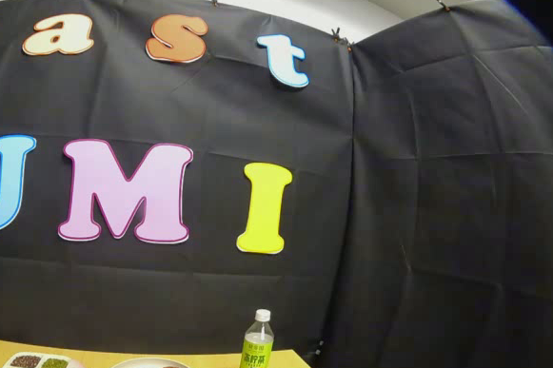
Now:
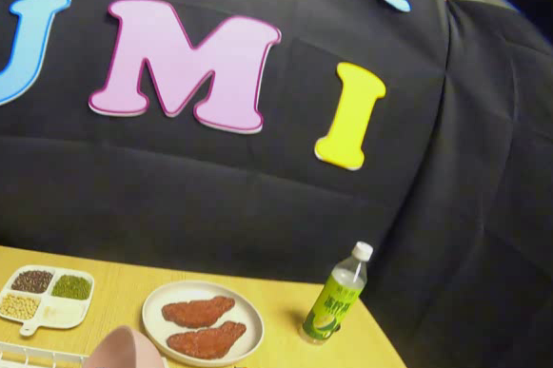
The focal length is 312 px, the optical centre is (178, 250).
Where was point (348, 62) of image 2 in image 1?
[254, 161]
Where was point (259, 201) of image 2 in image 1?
[197, 293]
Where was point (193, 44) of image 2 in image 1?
[127, 176]
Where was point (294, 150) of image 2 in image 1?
[220, 249]
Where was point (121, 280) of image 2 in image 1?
[93, 361]
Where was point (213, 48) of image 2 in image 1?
[142, 177]
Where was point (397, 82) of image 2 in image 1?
[303, 163]
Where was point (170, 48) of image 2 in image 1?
[111, 182]
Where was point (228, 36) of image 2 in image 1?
[153, 164]
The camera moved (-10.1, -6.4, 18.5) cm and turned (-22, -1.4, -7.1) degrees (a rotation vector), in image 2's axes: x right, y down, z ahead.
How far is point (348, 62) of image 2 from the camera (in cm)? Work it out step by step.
Match in image 1: (254, 161)
Lens distortion: too large to triangulate
Depth ≈ 50.8 cm
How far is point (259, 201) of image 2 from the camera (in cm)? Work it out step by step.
Match in image 1: (197, 293)
Lens distortion: too large to triangulate
Depth ≈ 66.7 cm
